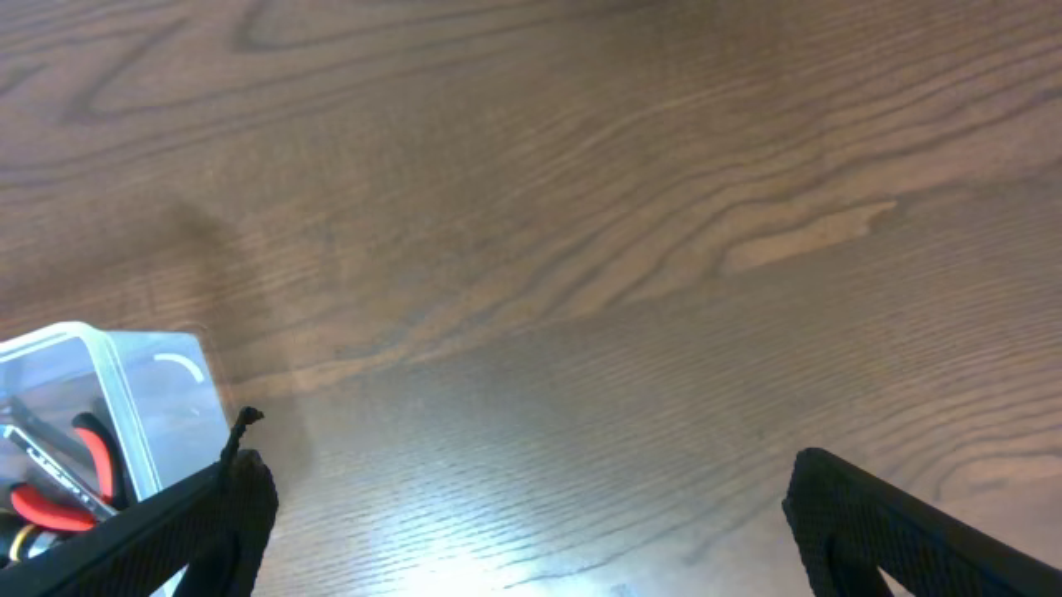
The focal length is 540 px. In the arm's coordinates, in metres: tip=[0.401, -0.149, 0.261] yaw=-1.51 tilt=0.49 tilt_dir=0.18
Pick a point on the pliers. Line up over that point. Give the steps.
Pliers: at (57, 516)
Going straight down, the gripper lands at: (552, 370)
Gap right in the image ~ -0.346 m
Gap up in the image ~ -0.105 m
Image right, in the arm's axes = (cos(yaw), sin(yaw)) = (cos(-1.51), sin(-1.51)) = (0.061, -0.998)
Image up, in the arm's axes = (-sin(yaw), cos(yaw)) = (0.998, 0.061)
Move = gap right * image right + gap up * image up = -0.346 * (0.061, -0.998) + (-0.105) * (0.998, 0.061) = (-0.126, 0.339) m
Goal = tip + move = (0.401, -0.149) + (-0.126, 0.339) = (0.275, 0.190) m
Distance to move = sqrt((-0.126)**2 + 0.339**2) = 0.362 m
Lined up already (within 0.02 m)? 0.362 >= 0.02, so no
